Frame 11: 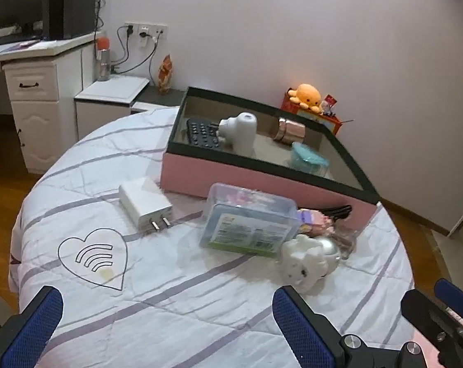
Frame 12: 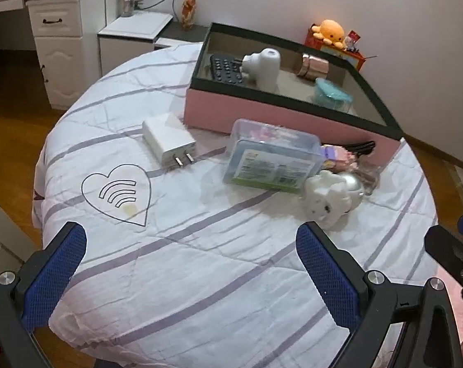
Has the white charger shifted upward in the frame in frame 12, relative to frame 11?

Yes

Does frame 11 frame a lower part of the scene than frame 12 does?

No

